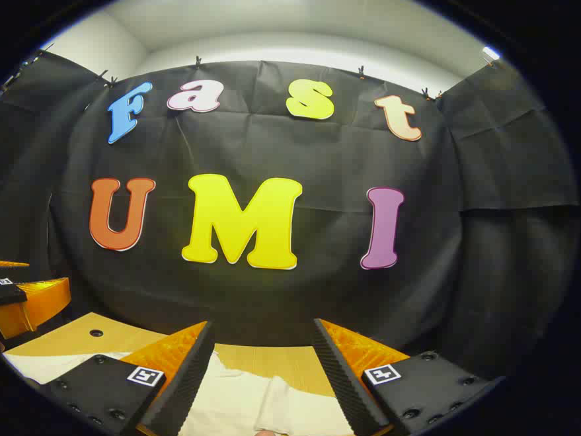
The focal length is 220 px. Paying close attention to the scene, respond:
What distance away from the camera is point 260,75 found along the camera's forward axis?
2.478 ft

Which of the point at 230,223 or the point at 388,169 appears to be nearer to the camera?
the point at 230,223

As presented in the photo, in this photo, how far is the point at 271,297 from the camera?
0.641 m

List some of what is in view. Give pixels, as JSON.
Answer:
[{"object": "sleeve", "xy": [302, 410]}]

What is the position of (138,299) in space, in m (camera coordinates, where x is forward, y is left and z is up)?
(0.575, 0.549, -0.338)

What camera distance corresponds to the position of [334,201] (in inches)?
27.68

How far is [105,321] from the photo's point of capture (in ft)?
1.618

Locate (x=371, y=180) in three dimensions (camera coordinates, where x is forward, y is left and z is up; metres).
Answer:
(0.733, -0.300, 0.158)

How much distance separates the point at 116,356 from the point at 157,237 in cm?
48.1

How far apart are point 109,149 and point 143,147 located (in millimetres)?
178

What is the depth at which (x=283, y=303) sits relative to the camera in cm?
64.5

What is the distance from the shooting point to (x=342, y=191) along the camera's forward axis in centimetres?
71.3

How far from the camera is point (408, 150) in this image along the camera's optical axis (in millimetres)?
766

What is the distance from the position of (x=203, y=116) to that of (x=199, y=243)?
53.1cm

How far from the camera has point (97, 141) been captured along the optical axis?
22.07 inches

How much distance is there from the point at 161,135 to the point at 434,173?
1122mm

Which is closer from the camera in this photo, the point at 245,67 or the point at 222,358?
the point at 222,358

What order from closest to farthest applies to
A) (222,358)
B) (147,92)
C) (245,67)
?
(222,358) → (147,92) → (245,67)
